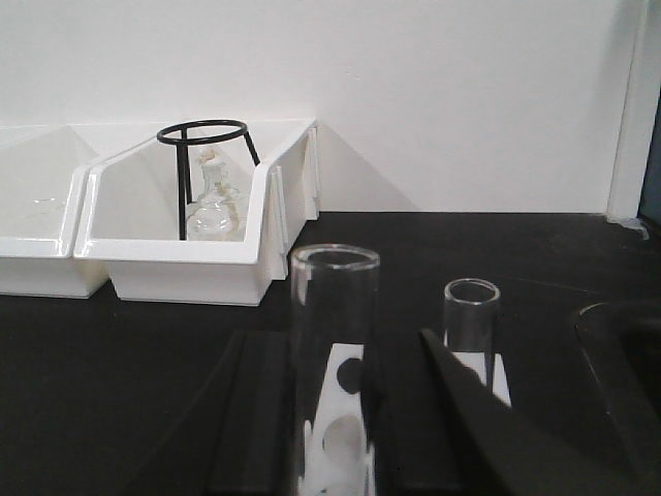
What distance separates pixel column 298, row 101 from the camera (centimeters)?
56.5 centimeters
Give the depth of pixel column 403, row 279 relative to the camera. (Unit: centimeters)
45.0 centimeters
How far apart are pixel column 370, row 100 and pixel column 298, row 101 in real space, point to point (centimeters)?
7.9 centimeters
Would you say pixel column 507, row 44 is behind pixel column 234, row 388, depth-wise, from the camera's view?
Yes
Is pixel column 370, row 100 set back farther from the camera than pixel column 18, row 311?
Yes
